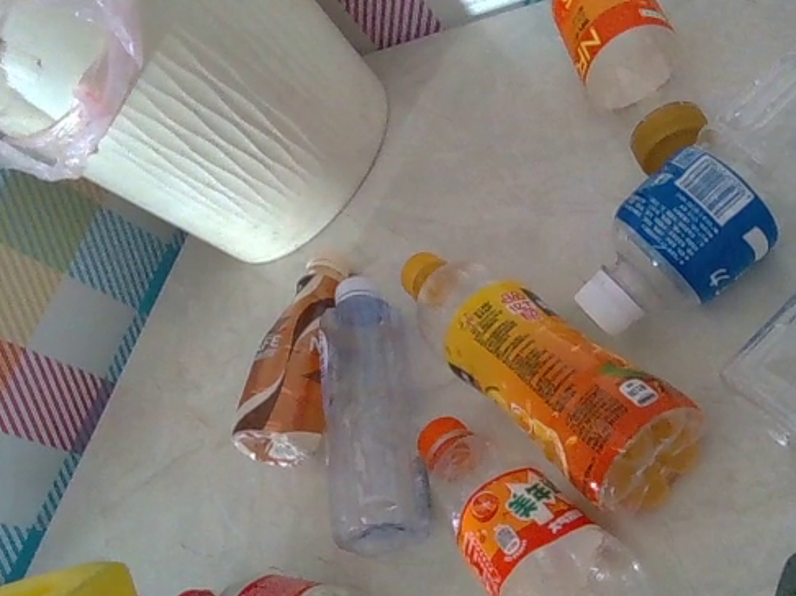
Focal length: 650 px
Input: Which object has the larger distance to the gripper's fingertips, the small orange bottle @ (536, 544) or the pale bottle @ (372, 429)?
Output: pale bottle
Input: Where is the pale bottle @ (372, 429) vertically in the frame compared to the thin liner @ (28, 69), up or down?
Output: down
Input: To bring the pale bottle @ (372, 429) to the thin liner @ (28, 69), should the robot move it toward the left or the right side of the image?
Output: left
